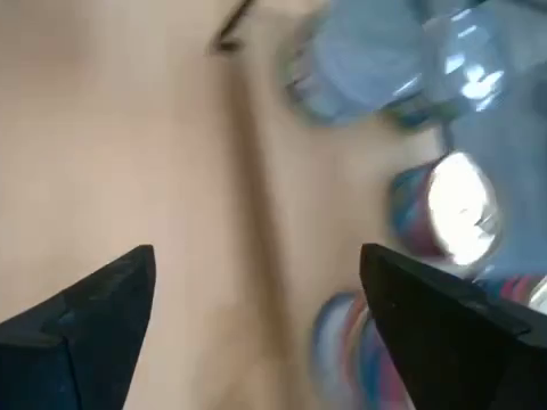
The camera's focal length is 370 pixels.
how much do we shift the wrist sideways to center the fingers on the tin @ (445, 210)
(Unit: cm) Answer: 16.3 to the right
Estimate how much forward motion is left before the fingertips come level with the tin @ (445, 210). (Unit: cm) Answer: 17.4
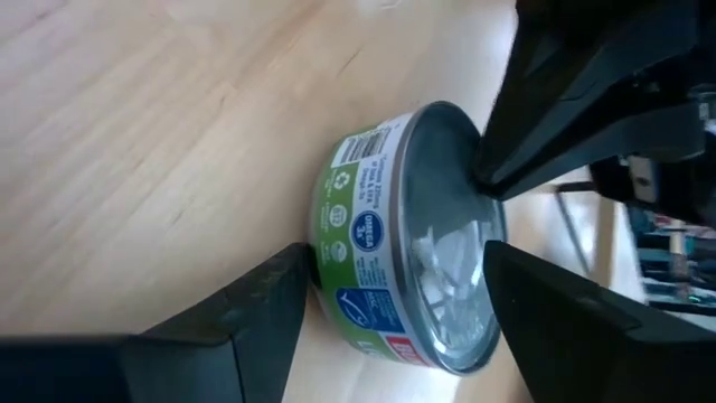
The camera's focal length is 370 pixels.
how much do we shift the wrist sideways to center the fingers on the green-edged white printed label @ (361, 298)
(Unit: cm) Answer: 0.9 to the left
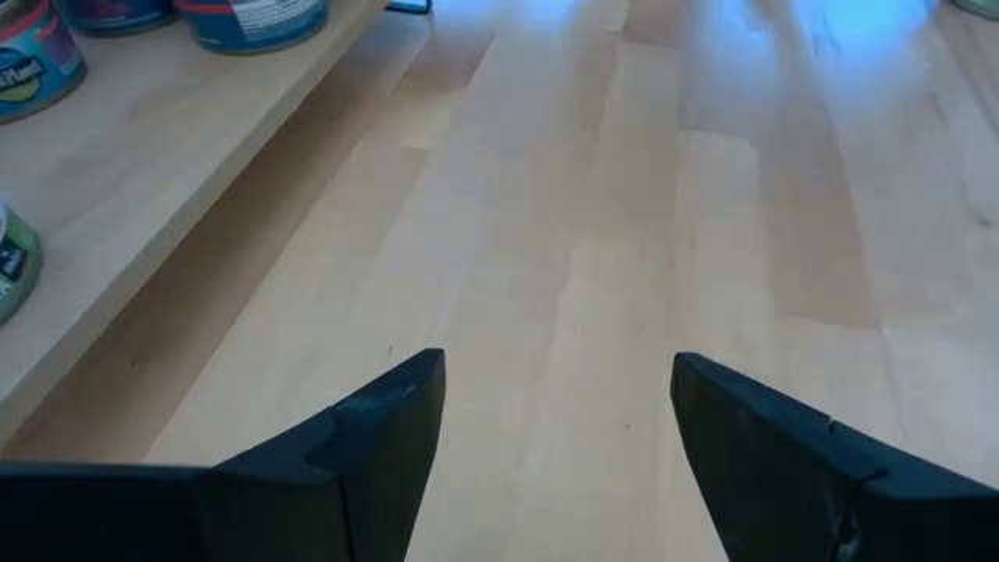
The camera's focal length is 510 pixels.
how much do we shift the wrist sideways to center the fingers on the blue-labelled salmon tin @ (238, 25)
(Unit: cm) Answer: 14.3 to the left
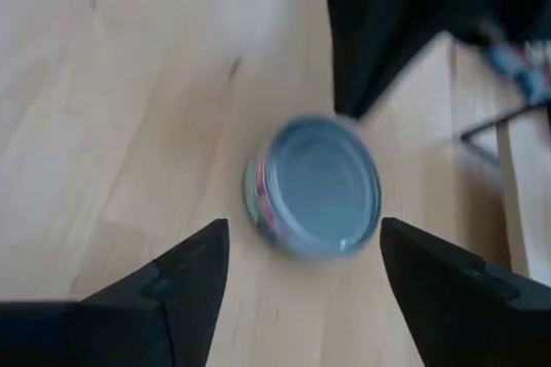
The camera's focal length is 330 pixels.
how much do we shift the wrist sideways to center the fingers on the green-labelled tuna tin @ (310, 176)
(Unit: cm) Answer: 1.3 to the right
